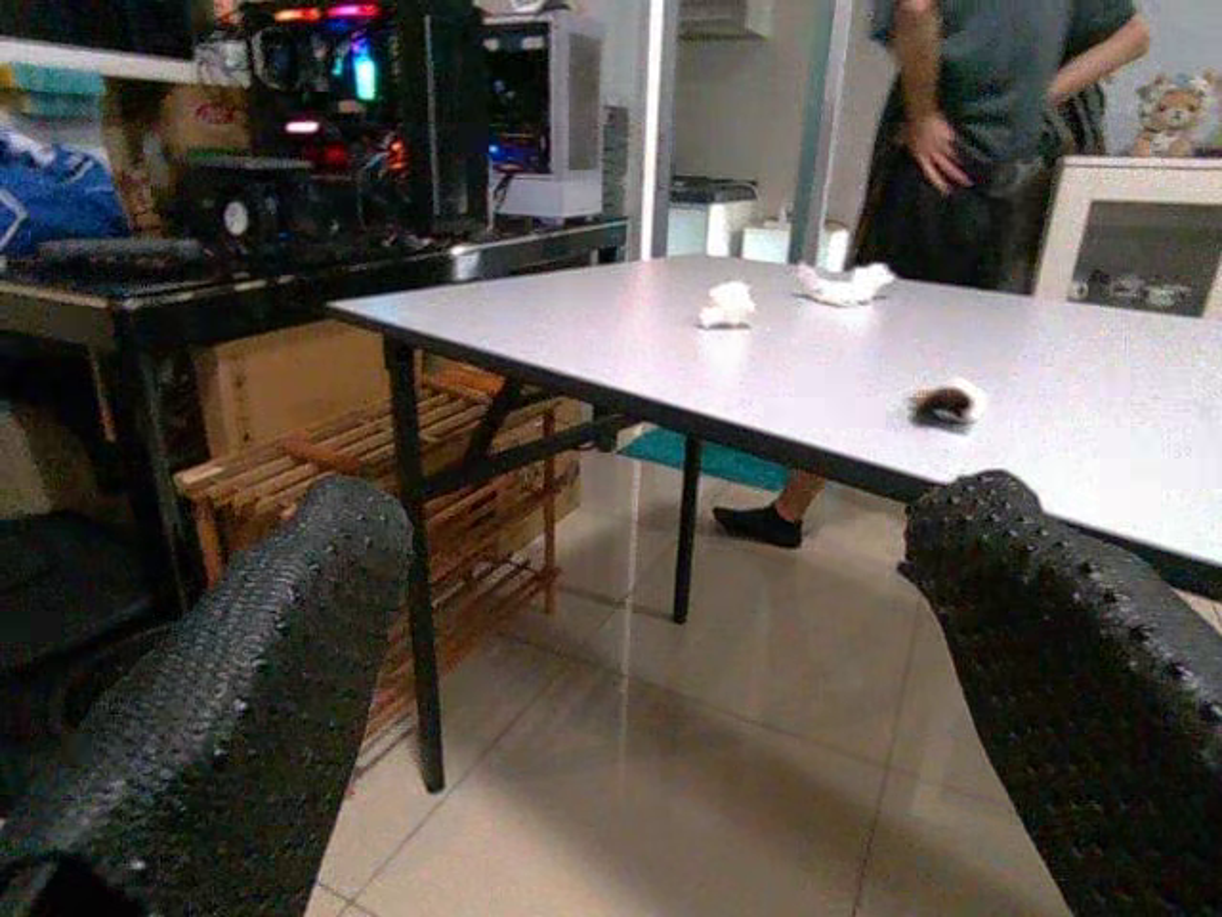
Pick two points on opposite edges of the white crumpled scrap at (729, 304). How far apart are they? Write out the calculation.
True span ≈ 5.2 cm
Opposite edges: (705, 304), (755, 304)
Span in pixels = 755 - 705 = 50 px
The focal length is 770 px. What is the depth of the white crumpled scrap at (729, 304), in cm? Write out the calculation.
Depth = focal length × true span / span in pixels = 770 × 5.2 / 50 = 80.1 cm
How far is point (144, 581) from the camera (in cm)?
114.3
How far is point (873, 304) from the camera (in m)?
0.94
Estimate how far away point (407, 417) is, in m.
0.88
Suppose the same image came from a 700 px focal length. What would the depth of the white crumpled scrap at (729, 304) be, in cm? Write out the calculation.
Depth = focal length × true span / span in pixels = 700 × 5.2 / 50 = 72.8 cm
